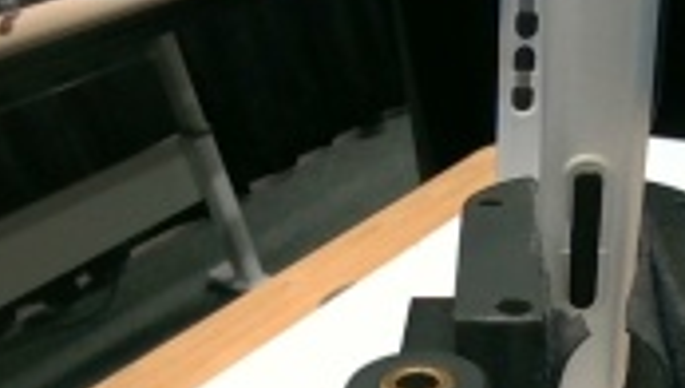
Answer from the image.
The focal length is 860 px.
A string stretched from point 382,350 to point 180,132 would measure 1.48 m.
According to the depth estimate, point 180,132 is 1.89 m from the camera.
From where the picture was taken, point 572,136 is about 0.09 m away.
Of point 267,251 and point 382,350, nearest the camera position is point 382,350.
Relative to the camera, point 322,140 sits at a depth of 2.69 m.
